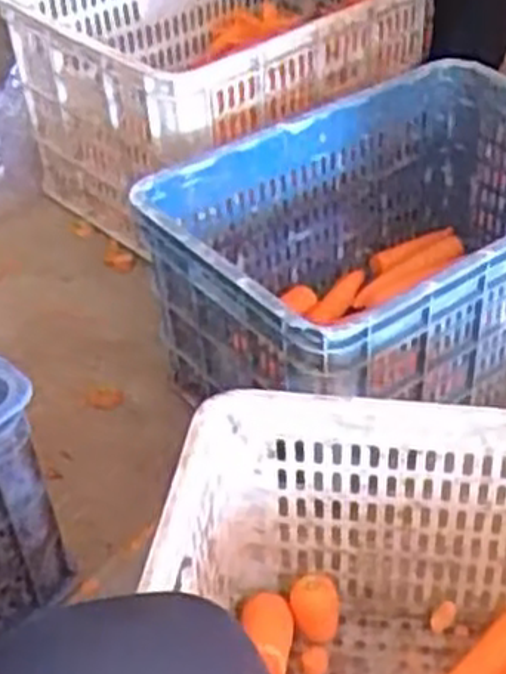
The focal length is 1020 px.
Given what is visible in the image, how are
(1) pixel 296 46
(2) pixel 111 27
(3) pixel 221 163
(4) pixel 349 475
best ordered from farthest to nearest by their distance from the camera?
1. (2) pixel 111 27
2. (1) pixel 296 46
3. (3) pixel 221 163
4. (4) pixel 349 475

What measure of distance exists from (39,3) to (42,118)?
0.570ft

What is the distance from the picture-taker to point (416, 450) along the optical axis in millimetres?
878

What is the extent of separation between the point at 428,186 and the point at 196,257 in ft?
1.646

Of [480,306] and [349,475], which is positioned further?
[480,306]

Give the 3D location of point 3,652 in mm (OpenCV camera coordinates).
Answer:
(-107, 137, 455)

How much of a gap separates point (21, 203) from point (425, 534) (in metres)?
0.964

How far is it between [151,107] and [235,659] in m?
1.010

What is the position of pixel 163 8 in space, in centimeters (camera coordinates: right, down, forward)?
(-14.4, -54.5, 175.4)

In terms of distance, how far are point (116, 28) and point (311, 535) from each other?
103.9 centimetres

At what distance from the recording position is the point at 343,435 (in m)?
0.880

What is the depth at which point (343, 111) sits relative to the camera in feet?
4.399

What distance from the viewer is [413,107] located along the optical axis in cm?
140.5

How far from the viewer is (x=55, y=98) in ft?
4.966

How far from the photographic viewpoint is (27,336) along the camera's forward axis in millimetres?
1437

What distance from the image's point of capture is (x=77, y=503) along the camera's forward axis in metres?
1.195

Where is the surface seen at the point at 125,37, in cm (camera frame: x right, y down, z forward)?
(-20.2, -48.3, 171.3)

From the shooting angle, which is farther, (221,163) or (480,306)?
(221,163)

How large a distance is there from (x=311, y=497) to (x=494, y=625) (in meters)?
0.217

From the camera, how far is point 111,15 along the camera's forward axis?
5.539ft

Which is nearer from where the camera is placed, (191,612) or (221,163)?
(191,612)

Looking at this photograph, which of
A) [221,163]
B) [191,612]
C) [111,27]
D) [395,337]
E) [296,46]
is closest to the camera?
[191,612]

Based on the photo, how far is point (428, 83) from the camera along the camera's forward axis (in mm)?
1393
